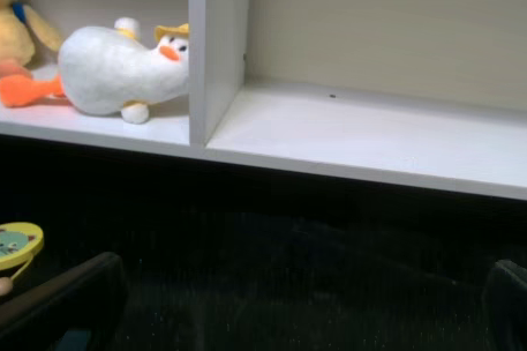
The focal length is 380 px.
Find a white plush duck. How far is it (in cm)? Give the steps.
Pixel: (119, 77)
Endpoints: (89, 113), (98, 27)
Size in pixels = √((98 − 89)² + (113 − 27)²) = 86 px
Physical size ≈ 7.6 cm
Distance from the camera = focal length × physical size ÷ size in pixels = 380 × 7.6 ÷ 86 = 33.6 cm
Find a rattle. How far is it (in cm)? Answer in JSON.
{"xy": [4, 247], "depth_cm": 30.7}
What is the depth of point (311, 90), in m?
0.478
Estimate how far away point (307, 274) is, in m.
0.327
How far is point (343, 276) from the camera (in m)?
0.328
